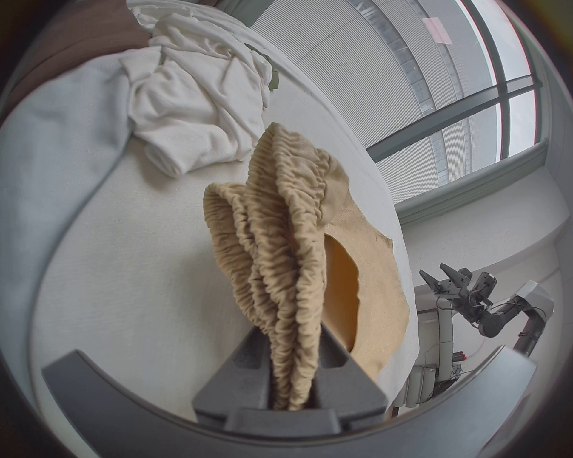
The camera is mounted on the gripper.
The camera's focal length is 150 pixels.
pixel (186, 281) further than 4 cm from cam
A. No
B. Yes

B. Yes

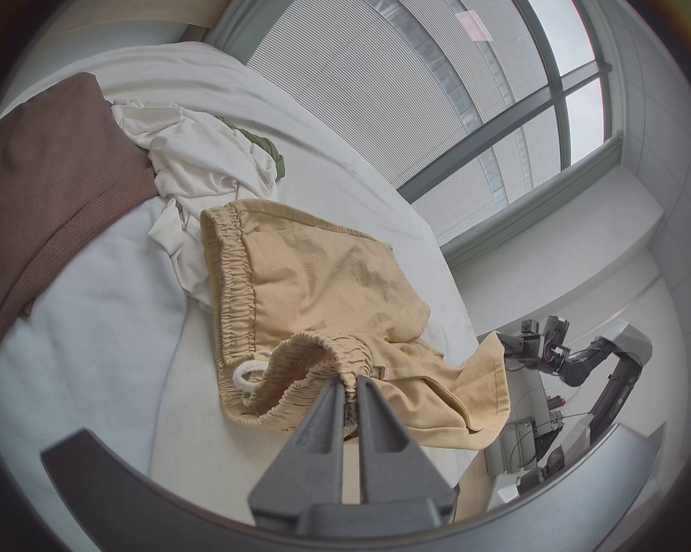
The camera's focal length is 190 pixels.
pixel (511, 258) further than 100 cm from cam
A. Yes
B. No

A. Yes

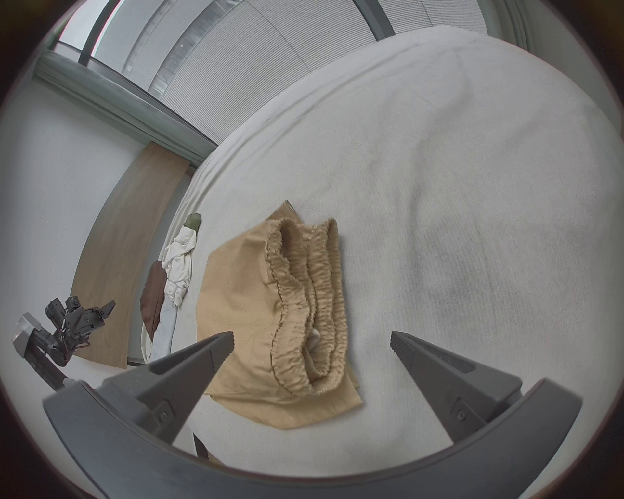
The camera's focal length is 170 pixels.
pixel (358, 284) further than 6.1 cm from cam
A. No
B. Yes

B. Yes

